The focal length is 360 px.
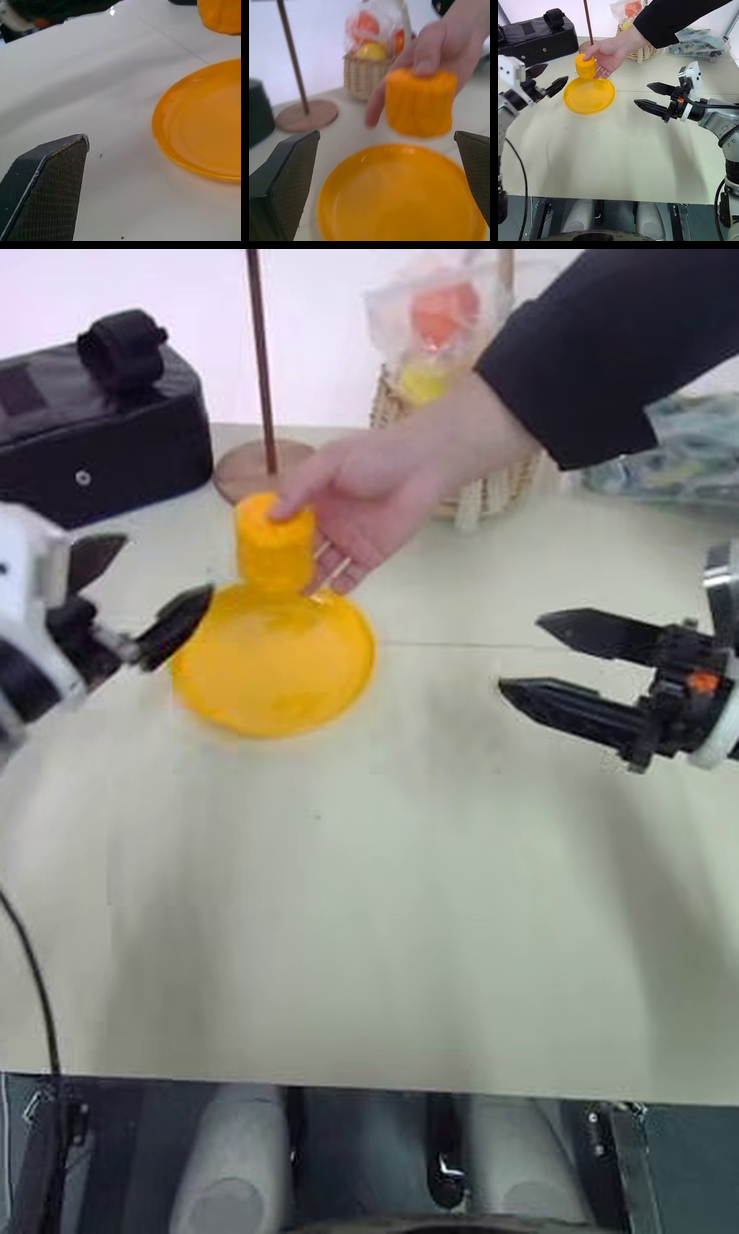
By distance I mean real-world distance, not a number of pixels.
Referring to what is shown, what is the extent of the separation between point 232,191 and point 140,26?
0.425 m

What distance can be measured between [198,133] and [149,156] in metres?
0.053

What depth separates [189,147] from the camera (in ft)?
1.077

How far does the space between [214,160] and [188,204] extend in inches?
1.81

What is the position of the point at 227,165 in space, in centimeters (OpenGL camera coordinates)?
(9.0, -3.8, -29.5)

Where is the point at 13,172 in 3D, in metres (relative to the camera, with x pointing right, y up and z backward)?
(-0.022, -0.011, -0.076)

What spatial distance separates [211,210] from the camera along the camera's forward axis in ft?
0.900

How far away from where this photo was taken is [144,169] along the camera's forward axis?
0.338m

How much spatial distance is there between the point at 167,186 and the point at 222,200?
52 mm

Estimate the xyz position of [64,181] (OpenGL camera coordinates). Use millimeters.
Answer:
(-13, -14, -84)

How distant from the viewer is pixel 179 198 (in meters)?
0.296

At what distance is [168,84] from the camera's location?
17.77 inches

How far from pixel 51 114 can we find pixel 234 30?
0.903 ft

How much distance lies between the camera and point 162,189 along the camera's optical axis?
31.1 cm

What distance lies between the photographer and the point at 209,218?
0.885ft

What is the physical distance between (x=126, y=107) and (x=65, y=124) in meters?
0.076

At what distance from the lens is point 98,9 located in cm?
29.9

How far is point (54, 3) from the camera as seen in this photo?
0.974 ft
